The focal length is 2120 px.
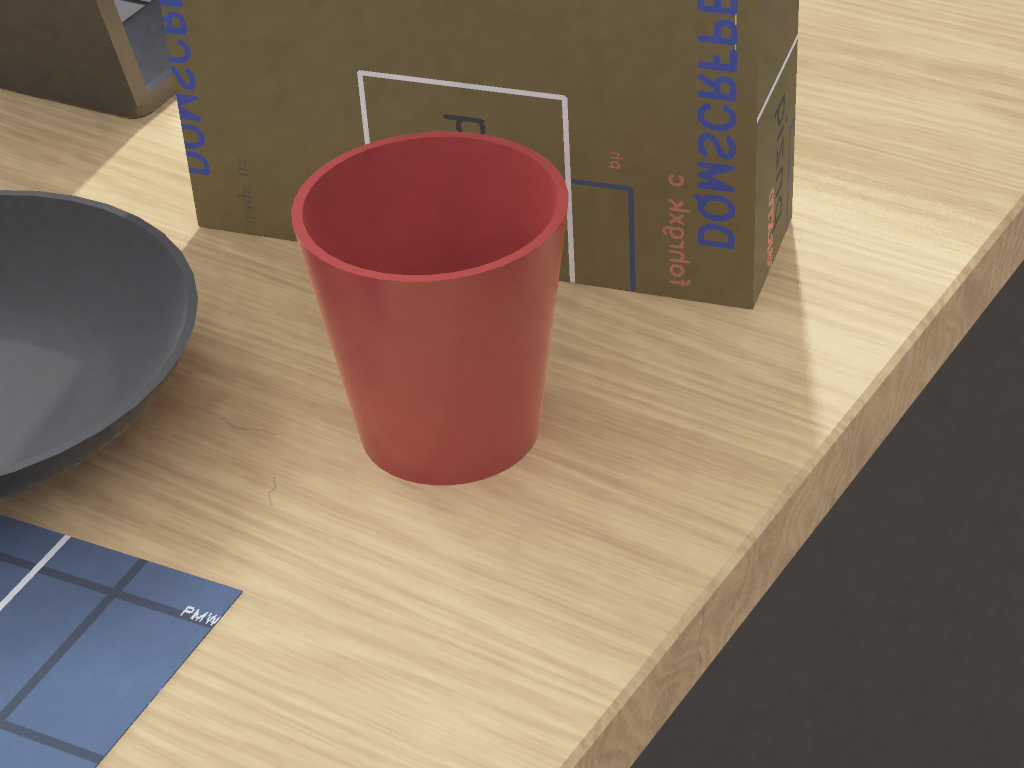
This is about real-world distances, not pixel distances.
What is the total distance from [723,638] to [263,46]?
0.240 meters

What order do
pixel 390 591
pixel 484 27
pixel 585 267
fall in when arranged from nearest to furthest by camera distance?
pixel 390 591 → pixel 484 27 → pixel 585 267

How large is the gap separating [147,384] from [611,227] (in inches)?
6.29

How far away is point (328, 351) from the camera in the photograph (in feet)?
2.189

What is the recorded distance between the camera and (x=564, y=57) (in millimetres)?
639

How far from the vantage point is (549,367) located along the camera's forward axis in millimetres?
654

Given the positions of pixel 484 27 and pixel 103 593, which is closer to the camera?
pixel 103 593

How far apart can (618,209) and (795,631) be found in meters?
0.667

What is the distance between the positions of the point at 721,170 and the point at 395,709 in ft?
0.666

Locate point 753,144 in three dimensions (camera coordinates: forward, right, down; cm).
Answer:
(63.5, 7.2, -7.2)

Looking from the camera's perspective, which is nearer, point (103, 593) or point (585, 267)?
point (103, 593)

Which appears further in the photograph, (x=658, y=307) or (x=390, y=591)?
(x=658, y=307)

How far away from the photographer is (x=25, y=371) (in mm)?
659

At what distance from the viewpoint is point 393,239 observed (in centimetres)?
62.5

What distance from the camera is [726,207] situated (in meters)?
0.652

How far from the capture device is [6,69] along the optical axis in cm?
80.1

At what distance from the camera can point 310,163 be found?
0.695 m

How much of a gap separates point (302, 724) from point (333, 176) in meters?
0.159

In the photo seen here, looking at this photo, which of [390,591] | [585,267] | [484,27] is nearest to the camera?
[390,591]

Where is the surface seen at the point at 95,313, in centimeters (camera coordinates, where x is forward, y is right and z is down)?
(67.2, -13.2, -2.2)

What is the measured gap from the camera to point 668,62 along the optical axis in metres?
0.628

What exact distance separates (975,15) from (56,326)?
1.237 feet

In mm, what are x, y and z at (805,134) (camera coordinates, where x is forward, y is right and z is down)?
(756, 105, -89)
